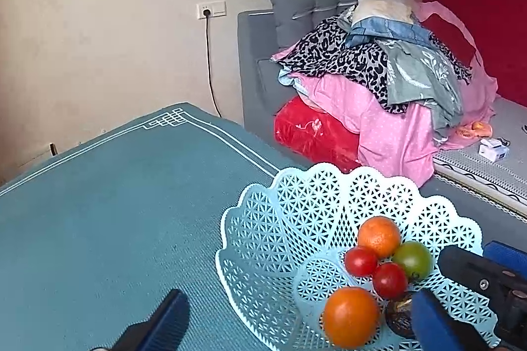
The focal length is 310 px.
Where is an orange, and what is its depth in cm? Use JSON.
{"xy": [351, 311], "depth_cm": 17.8}
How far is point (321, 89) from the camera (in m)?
1.369
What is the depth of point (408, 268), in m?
0.230
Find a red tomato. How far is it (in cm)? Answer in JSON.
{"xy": [360, 260], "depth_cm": 23.1}
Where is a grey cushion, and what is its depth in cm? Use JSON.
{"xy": [299, 8], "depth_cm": 142.0}
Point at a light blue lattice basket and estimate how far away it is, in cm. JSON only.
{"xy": [289, 233], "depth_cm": 26.1}
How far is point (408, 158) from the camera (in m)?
1.128
